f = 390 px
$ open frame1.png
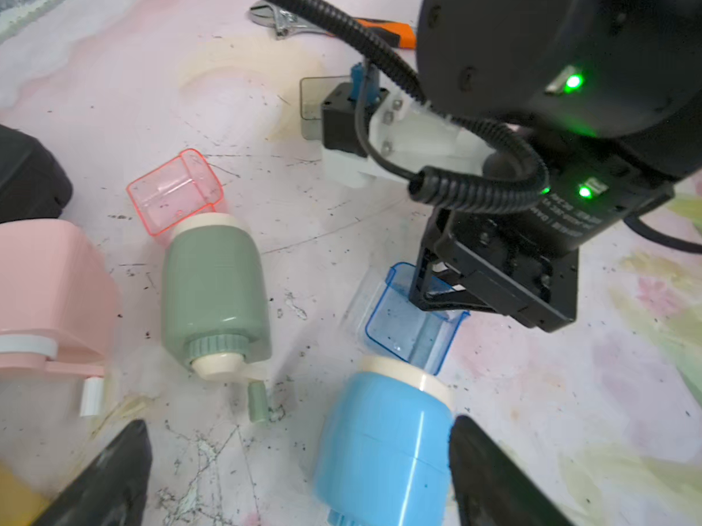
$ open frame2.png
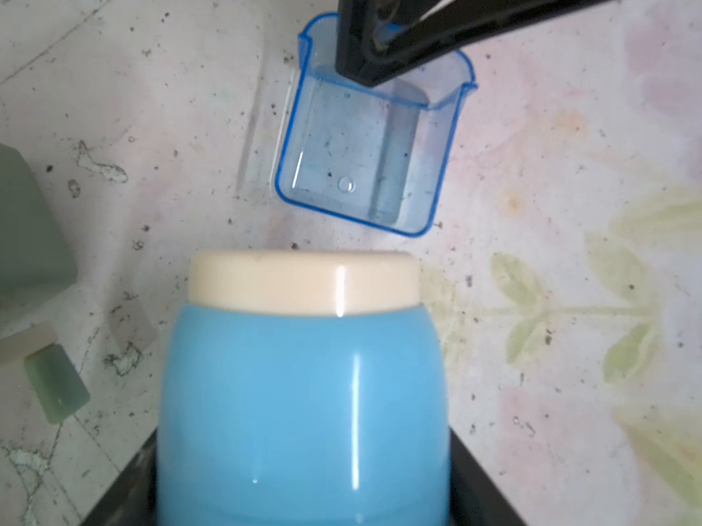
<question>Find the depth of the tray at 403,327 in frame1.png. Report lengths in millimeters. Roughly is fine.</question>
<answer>About 288 mm.</answer>
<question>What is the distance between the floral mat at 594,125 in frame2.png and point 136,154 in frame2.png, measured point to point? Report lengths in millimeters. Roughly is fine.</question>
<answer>~176 mm</answer>
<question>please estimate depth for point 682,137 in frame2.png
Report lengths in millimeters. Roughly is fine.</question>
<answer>Somewhere near 166 mm.</answer>
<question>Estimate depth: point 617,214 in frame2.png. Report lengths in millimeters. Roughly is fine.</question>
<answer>About 162 mm.</answer>
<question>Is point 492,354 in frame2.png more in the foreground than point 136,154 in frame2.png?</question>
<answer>no</answer>
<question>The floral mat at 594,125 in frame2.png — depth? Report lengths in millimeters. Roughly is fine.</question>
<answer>Close to 160 mm.</answer>
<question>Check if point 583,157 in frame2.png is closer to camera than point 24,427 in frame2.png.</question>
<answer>no</answer>
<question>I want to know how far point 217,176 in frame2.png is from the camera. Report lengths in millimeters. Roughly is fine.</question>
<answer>The depth is 137 mm.</answer>
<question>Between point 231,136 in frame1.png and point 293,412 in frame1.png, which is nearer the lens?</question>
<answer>Looks like point 293,412 in frame1.png.</answer>
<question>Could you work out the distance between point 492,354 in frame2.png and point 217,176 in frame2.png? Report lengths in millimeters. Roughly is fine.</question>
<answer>Just about 119 mm.</answer>
